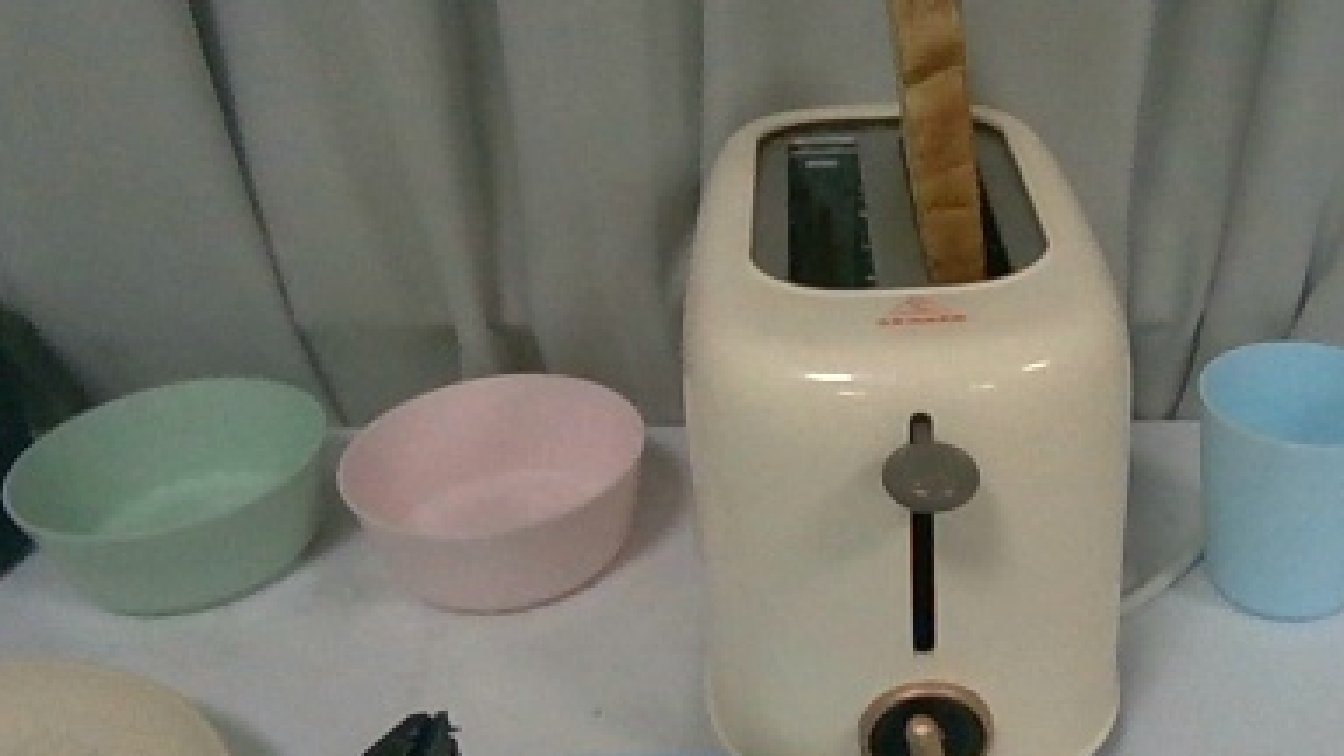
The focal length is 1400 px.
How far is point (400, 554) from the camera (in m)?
0.51
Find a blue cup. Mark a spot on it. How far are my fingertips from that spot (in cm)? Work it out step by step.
Where the fingertips would meet: pixel (965, 722), depth ~ 10.0 cm
Blue cup: pixel (1324, 498), depth ~ 47.4 cm
Forward = object depth - fingertip depth = 47.4 - 10.0 = 37.4 cm
Right of the fingertips ~ 15.2 cm
Down from the fingertips ~ 0.8 cm
Straight-line distance = sqrt(forward**2 + right**2 + down**2) = sqrt(37.4**2 + 15.2**2 + 0.8**2) = 40.4 cm
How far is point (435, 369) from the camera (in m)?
0.62
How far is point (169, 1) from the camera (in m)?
0.52
